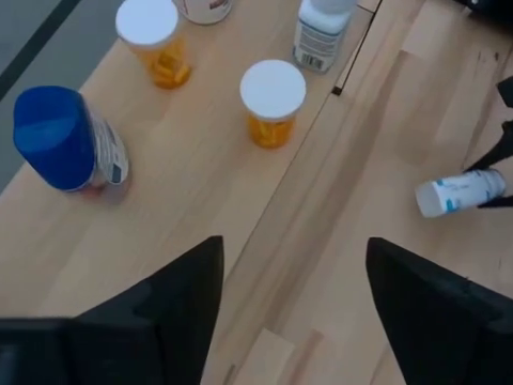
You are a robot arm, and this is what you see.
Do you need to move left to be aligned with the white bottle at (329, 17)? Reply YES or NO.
NO
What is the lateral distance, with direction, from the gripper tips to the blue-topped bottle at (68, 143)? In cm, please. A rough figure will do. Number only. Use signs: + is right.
-13
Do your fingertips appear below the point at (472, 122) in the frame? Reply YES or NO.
YES
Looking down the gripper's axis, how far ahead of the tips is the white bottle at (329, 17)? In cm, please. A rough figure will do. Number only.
18
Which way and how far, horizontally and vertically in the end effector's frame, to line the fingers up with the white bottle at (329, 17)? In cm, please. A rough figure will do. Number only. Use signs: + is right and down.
[3, -9]
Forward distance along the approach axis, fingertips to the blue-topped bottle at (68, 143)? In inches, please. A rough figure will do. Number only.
4
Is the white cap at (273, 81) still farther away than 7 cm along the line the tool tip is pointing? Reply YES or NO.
YES
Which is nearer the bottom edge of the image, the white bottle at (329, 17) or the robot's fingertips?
the robot's fingertips
